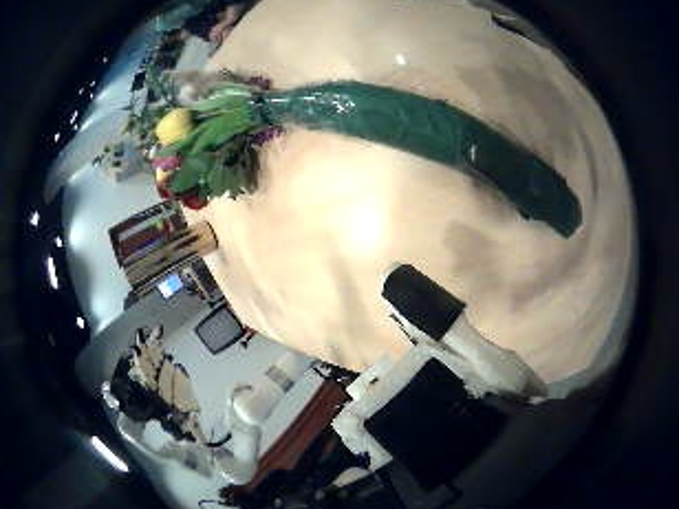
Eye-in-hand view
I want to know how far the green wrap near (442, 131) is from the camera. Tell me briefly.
The range from the camera to the green wrap near (442, 131) is 0.067 metres.

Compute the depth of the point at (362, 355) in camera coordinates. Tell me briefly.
The range from the camera to the point at (362, 355) is 0.283 metres.

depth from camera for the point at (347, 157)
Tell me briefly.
In camera coordinates, the point at (347, 157) has a depth of 0.141 metres.

